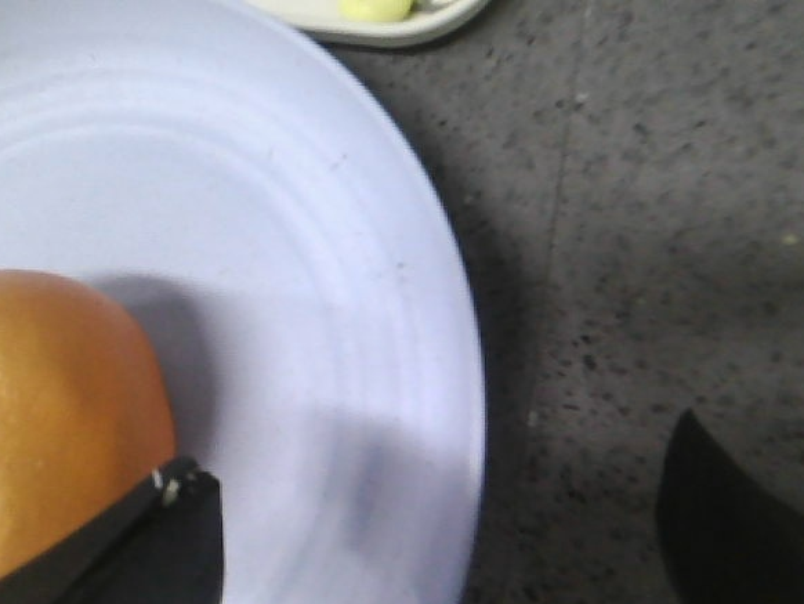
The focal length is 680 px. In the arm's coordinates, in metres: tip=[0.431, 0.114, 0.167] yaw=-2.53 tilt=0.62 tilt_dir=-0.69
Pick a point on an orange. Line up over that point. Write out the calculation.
Orange: pixel (76, 413)
Spot straight below the gripper: (457, 499)
Gap right in the picture ≈ -0.069 m
Gap up in the picture ≈ 0.018 m
Picture right, in the arm's axes = (cos(yaw), sin(yaw)) = (cos(-2.53), sin(-2.53)) = (-0.819, -0.574)
Picture up, in the arm's axes = (-sin(yaw), cos(yaw)) = (0.574, -0.819)
Move = gap right × picture right + gap up × picture up = -0.069 × (-0.819, -0.574) + 0.018 × (0.574, -0.819) = (0.067, 0.025) m
Goal = tip + move = (0.431, 0.114) + (0.067, 0.025) = (0.498, 0.139) m
Distance to move = √(0.067² + 0.025²) = 0.072 m
Already lined up (within 0.02 m)? 0.072 ≥ 0.02, so no
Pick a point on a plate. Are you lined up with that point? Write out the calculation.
Plate: pixel (184, 159)
Spot straight below the gripper: (457, 499)
Gap right in the picture ≈ -0.075 m
Gap up in the picture ≈ 0.092 m
Picture right, in the arm's axes = (cos(yaw), sin(yaw)) = (cos(-2.53), sin(-2.53)) = (-0.819, -0.574)
Picture up, in the arm's axes = (-sin(yaw), cos(yaw)) = (0.574, -0.819)
Move = gap right × picture right + gap up × picture up = -0.075 × (-0.819, -0.574) + 0.092 × (0.574, -0.819) = (0.114, -0.032) m
Goal = tip + move = (0.431, 0.114) + (0.114, -0.032) = (0.545, 0.082) m
Distance to move = √(0.114² + (-0.032)²) = 0.118 m
Lined up (within 0.02 m)? 0.118 ≥ 0.02, so no
